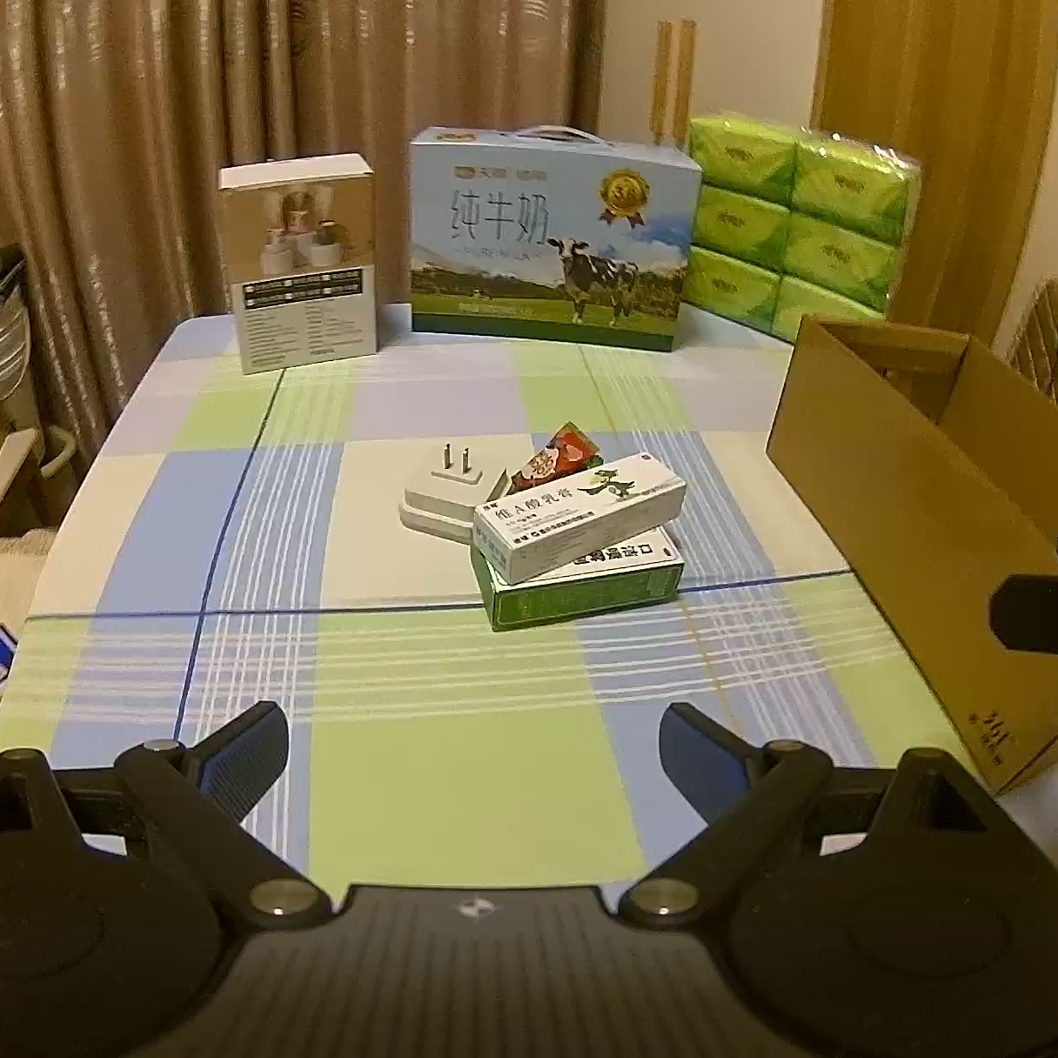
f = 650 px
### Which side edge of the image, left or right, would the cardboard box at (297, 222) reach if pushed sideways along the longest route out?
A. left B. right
B

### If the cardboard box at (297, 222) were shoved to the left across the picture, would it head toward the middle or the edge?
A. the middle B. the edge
B

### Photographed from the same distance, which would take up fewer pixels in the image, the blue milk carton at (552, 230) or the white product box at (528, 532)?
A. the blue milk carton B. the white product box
B

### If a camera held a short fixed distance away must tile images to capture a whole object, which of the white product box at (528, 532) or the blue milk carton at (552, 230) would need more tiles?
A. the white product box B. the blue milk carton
B

